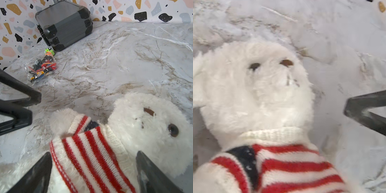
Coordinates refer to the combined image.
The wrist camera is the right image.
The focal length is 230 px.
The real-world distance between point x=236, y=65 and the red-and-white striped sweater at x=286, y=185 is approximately 4 inches.
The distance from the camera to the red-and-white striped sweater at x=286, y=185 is 6 inches.
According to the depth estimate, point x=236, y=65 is 8 inches from the camera.
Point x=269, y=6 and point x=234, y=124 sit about 10 inches from each other.
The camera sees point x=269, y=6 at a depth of 16 inches.
